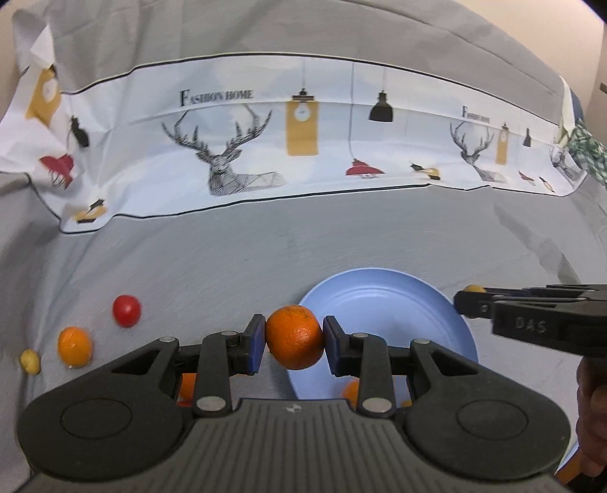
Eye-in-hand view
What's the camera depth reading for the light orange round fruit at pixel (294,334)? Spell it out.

Fourteen centimetres

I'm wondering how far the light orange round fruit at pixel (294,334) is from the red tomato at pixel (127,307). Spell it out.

Twenty centimetres

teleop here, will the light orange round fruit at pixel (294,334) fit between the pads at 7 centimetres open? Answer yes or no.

Yes

